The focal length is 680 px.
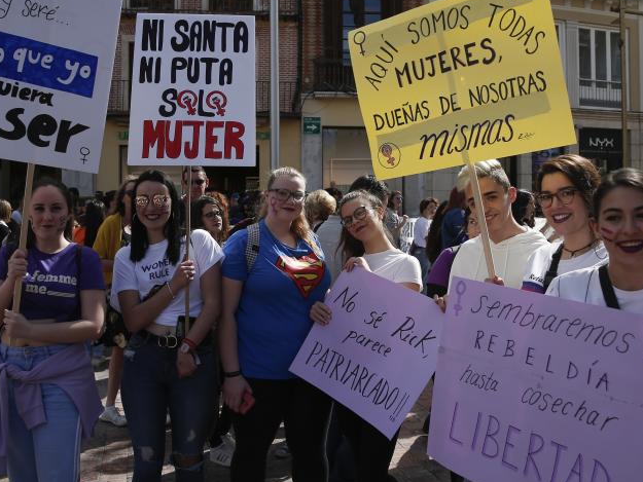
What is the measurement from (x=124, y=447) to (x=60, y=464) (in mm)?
2277

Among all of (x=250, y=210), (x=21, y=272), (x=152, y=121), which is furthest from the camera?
(x=250, y=210)

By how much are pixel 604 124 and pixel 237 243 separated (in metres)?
20.4

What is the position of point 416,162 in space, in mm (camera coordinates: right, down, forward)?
(432, -356, 3094)

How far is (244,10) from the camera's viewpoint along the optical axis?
63.6ft

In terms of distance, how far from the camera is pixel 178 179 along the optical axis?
19830mm

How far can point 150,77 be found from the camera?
12.3ft

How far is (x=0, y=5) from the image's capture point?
3193 mm

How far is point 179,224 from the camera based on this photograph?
11.7ft

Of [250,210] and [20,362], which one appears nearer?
[20,362]

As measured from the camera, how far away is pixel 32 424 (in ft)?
9.63

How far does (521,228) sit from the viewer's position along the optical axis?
3.35 m

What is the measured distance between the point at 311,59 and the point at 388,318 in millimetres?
17019

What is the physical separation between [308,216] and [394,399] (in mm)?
2815

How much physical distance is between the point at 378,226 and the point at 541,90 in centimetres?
118

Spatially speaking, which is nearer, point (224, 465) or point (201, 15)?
point (201, 15)

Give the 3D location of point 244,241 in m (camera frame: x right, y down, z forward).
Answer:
(-0.37, 0.00, 3.30)

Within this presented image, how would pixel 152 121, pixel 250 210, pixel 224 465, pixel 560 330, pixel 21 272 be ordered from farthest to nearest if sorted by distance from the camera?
1. pixel 250 210
2. pixel 224 465
3. pixel 152 121
4. pixel 21 272
5. pixel 560 330

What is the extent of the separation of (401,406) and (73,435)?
1.46 m

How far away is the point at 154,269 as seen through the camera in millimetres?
3388

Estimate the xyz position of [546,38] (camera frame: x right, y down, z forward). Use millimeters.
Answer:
(934, -840, 2794)

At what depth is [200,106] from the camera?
3784 mm
